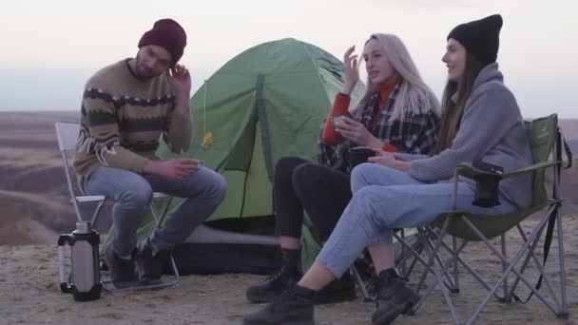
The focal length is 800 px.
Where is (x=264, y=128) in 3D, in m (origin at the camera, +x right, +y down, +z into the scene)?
(-0.14, -0.19, 4.52)

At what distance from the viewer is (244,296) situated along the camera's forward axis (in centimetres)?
387

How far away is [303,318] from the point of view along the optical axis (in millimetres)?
3041

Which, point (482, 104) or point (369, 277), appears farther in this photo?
point (369, 277)

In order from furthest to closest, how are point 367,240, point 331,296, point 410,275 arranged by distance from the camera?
point 410,275 → point 331,296 → point 367,240

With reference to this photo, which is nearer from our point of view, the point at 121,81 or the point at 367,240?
the point at 367,240

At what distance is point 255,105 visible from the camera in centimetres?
458

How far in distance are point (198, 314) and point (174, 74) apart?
4.33 ft

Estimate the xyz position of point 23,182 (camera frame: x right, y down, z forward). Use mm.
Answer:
(-3154, 243, 9539)

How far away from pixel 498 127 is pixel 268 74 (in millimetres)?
1866

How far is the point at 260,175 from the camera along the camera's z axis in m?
4.72

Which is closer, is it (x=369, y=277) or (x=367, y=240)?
(x=367, y=240)

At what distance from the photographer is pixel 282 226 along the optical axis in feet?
11.8

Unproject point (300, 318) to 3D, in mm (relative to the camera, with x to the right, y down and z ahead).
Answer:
(45, 591, 3037)

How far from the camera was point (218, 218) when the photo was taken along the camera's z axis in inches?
182

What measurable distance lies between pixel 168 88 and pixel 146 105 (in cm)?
20

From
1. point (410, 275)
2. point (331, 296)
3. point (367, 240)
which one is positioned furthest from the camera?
point (410, 275)

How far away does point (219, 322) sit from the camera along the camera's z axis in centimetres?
335

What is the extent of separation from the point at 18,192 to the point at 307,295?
643 centimetres

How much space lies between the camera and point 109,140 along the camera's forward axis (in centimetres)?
383

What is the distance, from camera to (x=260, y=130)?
455cm

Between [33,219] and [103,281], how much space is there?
3802mm

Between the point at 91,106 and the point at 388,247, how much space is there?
5.33ft
